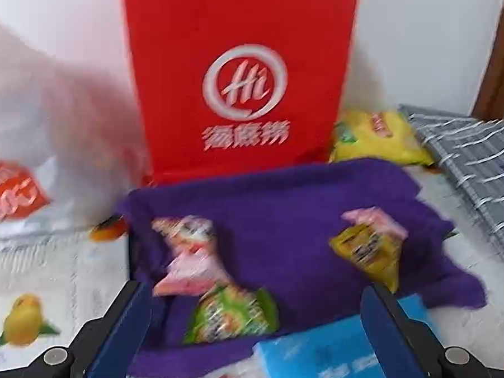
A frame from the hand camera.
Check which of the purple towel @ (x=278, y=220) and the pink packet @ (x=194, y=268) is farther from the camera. purple towel
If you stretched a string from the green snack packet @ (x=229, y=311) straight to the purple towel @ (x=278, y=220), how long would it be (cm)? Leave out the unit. 15.7
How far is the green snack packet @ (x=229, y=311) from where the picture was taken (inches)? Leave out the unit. 11.0
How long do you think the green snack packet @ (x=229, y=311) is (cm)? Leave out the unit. 7.5
